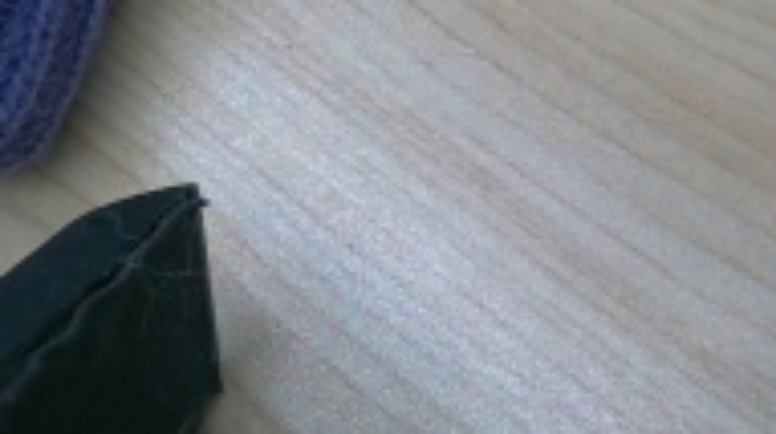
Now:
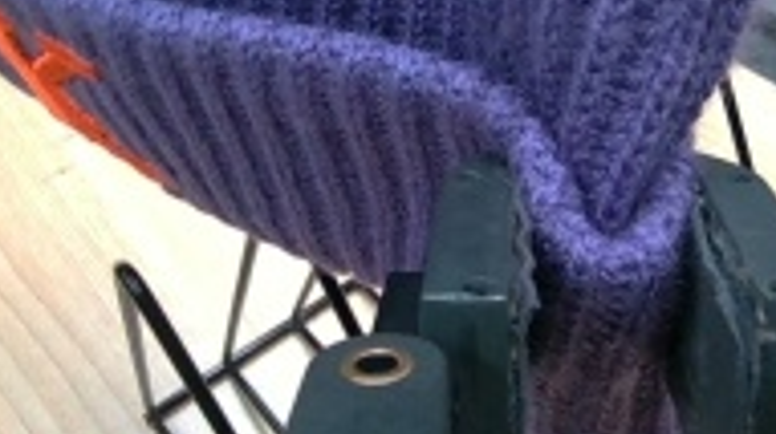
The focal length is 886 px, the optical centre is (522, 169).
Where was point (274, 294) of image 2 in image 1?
out of view
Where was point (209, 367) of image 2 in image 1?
out of view
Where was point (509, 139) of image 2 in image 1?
moved
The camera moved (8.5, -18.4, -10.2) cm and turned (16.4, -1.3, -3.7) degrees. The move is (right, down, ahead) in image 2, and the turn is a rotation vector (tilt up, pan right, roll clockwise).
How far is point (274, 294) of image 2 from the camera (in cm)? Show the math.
Match in image 1: out of view, so can't triangulate
Estimated depth ≈ 36.7 cm
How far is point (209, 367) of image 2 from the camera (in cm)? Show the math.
Match in image 1: out of view, so can't triangulate
Estimated depth ≈ 34.2 cm
